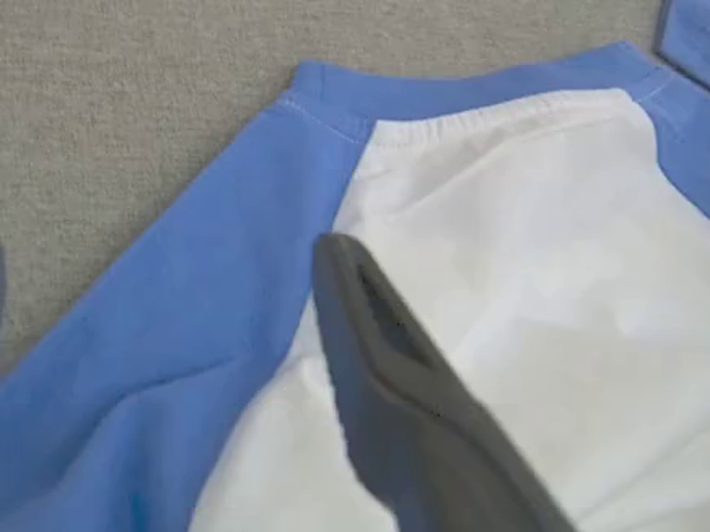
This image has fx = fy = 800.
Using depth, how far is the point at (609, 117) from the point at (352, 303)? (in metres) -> ~0.227 m
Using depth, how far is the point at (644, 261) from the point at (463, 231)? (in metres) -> ~0.065 m
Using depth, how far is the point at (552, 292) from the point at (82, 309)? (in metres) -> ~0.142 m
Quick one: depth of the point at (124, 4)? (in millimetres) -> ~231 mm
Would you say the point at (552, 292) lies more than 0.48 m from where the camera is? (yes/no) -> no
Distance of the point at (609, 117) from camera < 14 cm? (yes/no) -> no
